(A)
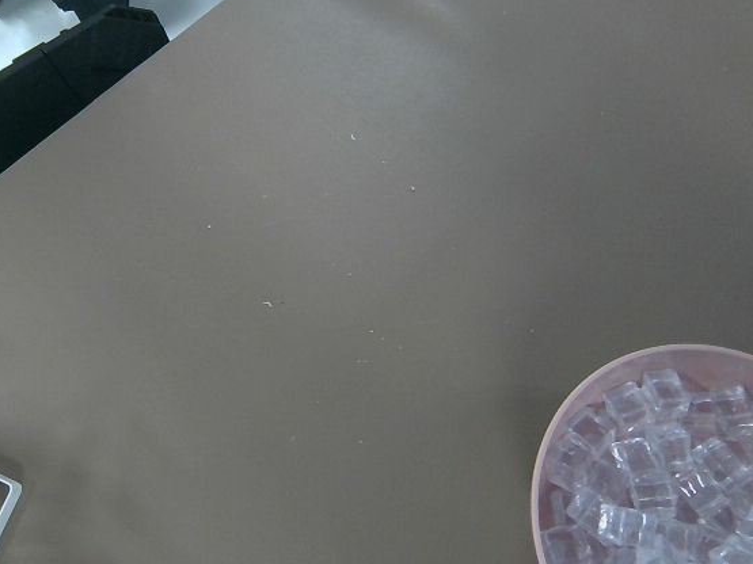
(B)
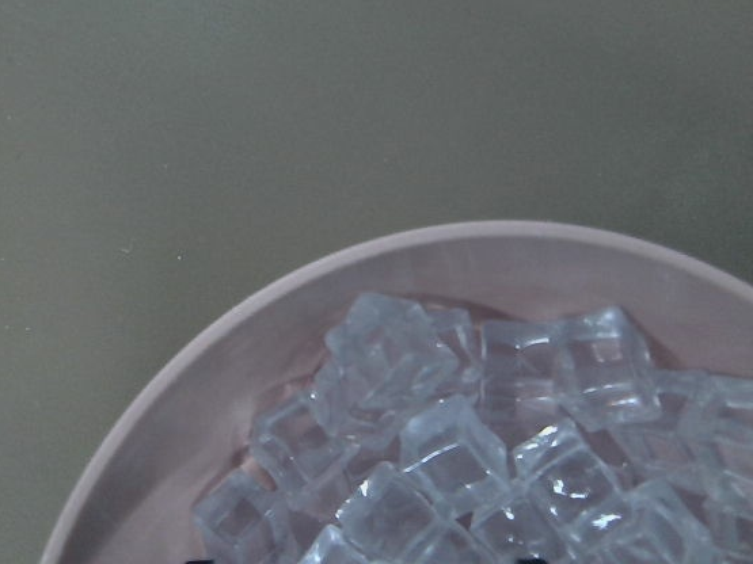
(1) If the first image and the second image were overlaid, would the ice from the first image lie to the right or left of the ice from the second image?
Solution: right
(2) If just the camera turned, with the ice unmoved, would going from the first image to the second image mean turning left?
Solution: no
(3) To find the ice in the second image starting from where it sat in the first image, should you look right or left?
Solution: left
